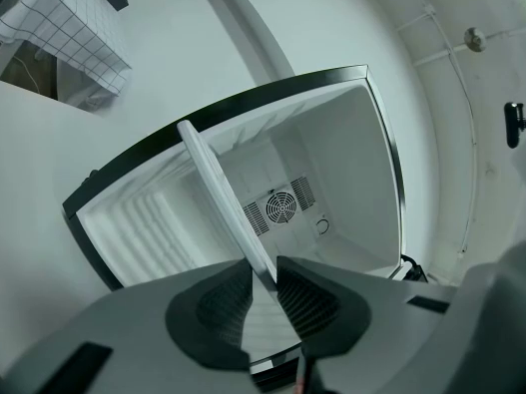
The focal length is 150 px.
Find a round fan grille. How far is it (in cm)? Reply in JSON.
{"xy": [282, 204], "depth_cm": 38.7}
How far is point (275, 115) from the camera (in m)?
0.168
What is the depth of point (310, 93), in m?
0.154
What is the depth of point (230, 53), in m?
0.622
